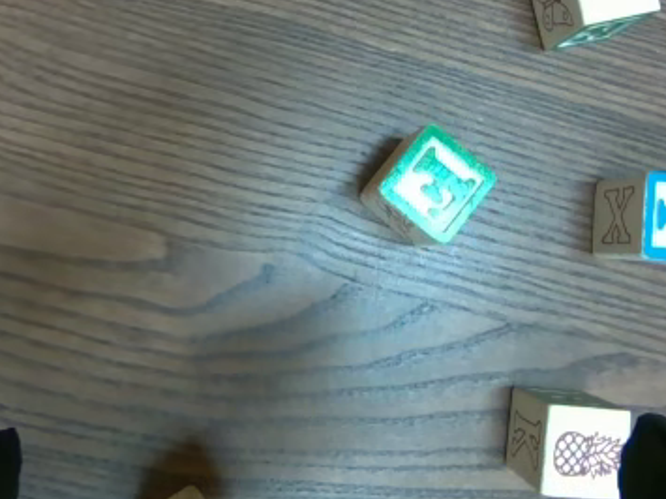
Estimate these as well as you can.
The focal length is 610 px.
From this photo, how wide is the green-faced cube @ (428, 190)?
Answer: approximately 32mm
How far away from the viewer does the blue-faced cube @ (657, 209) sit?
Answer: approximately 209mm
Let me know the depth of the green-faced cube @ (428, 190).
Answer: approximately 202mm
